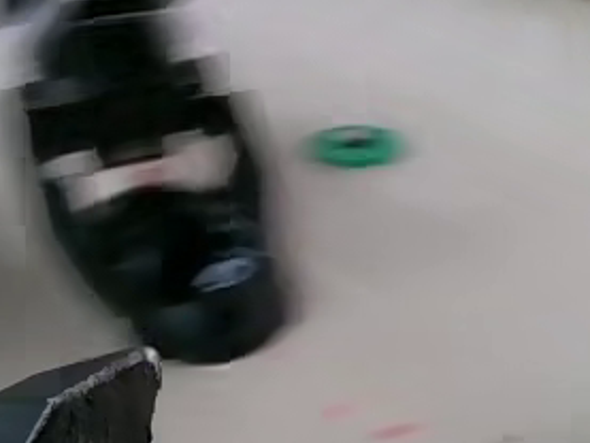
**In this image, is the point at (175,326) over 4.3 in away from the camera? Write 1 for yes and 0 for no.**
1

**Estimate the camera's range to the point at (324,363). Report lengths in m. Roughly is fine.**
0.27

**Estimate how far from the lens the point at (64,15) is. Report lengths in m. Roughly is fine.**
0.28

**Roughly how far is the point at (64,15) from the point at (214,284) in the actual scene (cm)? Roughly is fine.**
10

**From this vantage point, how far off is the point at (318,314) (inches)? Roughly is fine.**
12

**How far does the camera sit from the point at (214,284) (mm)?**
270

